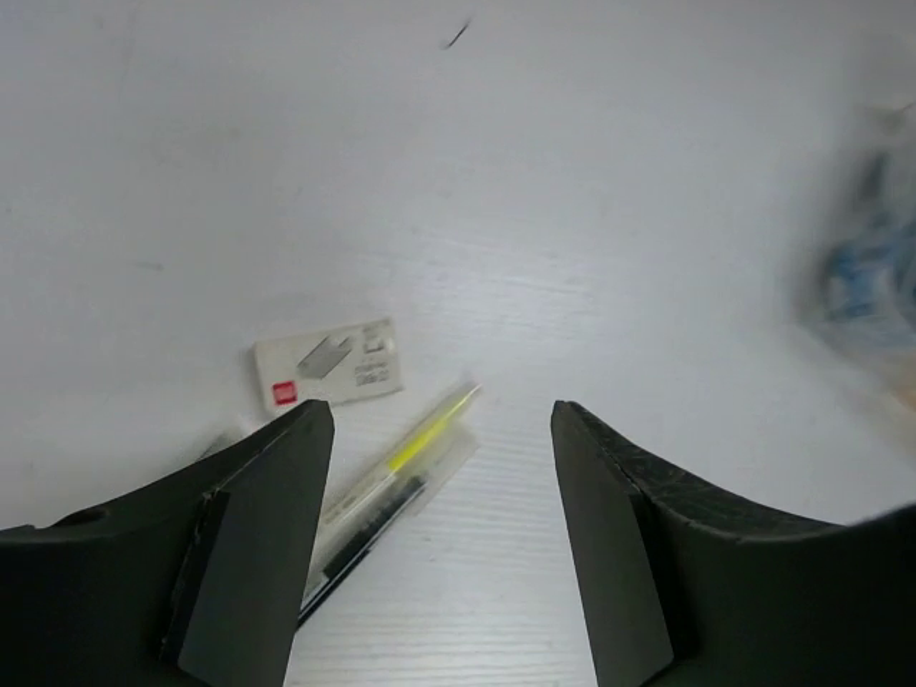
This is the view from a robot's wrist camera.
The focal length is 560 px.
**Tell me the gap between the fingertips and the dark pen at pixel (361, 533). Tell me briefly.**
Something like 109 mm.

**Estimate the distance from the fingertips to the yellow pen at pixel (418, 445). Tell me briefly.**
96 mm from the fingertips.

**Say whether the small white block at pixel (329, 367) is left of the gripper.**
yes

**how far ahead of the gripper tips is the small white block at pixel (329, 367) along its axis
Tell me briefly.**
Close to 54 mm.

